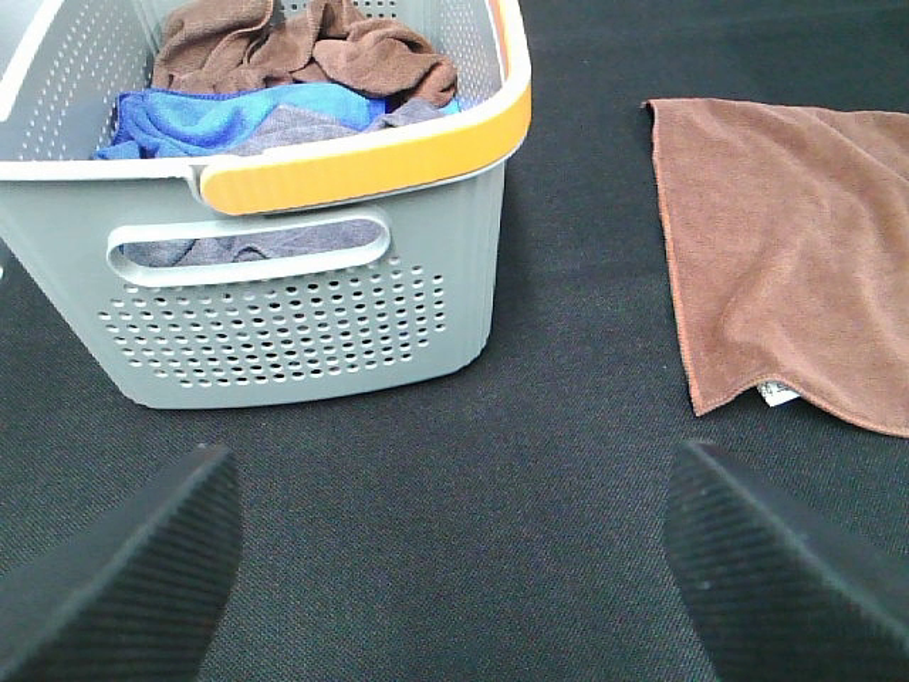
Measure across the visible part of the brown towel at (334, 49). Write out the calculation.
Actual span ≈ 21.5 cm
Edge pixels: (164, 40), (442, 55)
Apparent span = √((442 - 164)² + (55 - 40)²) = 278 px
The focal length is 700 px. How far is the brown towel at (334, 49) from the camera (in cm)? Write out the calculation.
Depth = focal length × actual span / apparent span = 700 × 21.5 / 278 = 54.1 cm
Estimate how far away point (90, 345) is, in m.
0.366
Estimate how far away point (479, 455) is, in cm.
40.1
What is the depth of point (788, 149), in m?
0.562
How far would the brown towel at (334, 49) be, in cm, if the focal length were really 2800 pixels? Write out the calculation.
Depth = focal length × actual span / apparent span = 2800 × 21.5 / 278 = 216.5 cm
